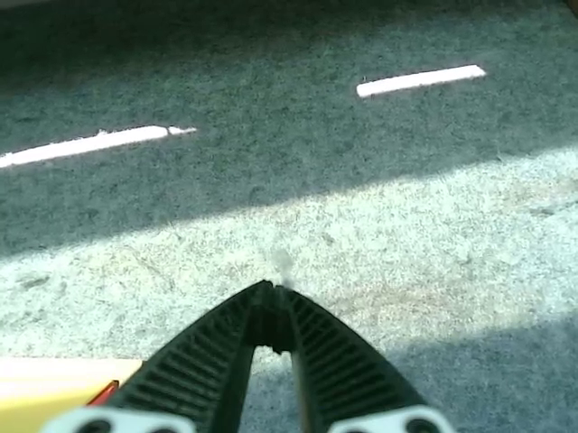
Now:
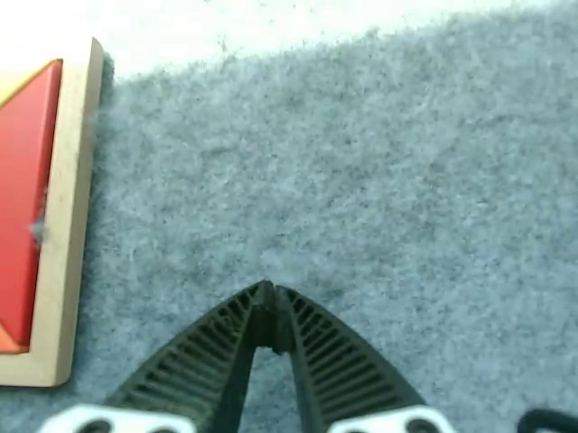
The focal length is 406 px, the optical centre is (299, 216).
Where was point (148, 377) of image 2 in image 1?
on the gripper
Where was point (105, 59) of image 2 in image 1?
hidden
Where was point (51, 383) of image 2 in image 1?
out of view
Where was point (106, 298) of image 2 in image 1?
out of view
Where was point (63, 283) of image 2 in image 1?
out of view
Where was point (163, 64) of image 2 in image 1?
hidden
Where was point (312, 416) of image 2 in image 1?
on the gripper
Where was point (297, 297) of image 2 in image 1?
on the gripper
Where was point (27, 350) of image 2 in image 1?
out of view
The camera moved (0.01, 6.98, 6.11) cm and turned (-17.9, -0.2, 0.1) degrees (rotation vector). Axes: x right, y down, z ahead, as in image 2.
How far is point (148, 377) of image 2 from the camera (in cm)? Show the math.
Same point in image 1: it moves with the camera, so can't triangulate
Estimated depth ~ 8.8 cm
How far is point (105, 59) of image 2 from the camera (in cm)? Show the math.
Same point in image 1: hidden, so can't triangulate
Estimated depth ~ 15.3 cm
